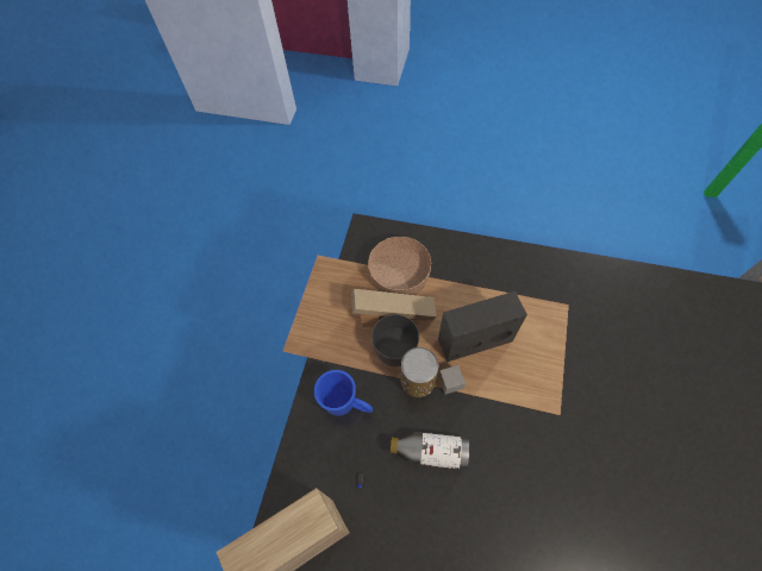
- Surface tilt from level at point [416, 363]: 0 deg
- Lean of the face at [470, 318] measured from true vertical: 90 deg
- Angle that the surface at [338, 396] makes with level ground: 0 deg
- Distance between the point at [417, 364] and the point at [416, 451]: 16.4 cm
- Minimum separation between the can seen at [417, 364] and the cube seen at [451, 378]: 0.9 cm
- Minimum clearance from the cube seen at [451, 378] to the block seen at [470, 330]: 2.5 cm
